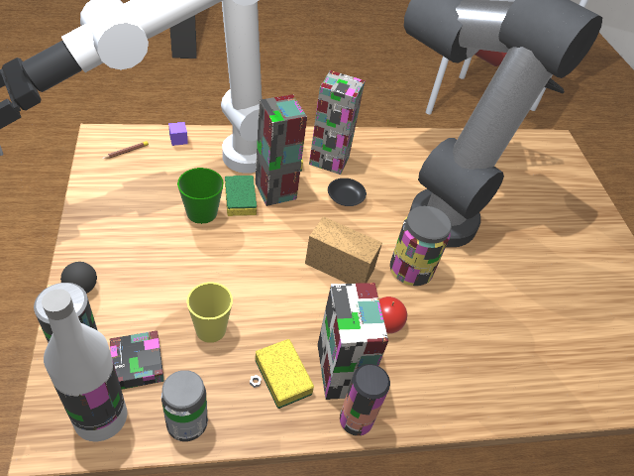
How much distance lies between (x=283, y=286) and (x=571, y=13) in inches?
25.36

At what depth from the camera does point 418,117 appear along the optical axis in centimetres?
269.3

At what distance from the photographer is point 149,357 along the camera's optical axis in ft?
2.998

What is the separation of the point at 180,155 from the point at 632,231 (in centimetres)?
191.3

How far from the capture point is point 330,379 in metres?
0.885

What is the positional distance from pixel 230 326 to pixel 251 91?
17.32 inches

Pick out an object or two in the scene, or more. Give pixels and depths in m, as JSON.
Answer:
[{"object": "cube", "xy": [178, 133], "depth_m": 1.252}, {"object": "box", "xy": [279, 149], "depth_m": 1.084}, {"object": "ball", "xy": [79, 275], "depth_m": 0.966}]

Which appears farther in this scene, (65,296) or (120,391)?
(120,391)

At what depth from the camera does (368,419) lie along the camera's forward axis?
852mm

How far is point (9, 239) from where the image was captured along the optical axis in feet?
6.508

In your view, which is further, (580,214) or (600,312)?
(580,214)

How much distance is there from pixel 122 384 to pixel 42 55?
1.660 ft

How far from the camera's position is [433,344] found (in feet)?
3.347

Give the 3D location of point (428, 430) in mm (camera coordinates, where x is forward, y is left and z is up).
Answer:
(916, -173, -299)

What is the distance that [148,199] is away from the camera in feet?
3.814

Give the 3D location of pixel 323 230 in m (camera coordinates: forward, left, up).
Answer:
(1.054, -0.012, 0.013)

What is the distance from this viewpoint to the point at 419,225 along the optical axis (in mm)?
1012

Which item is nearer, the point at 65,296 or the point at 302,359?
the point at 65,296
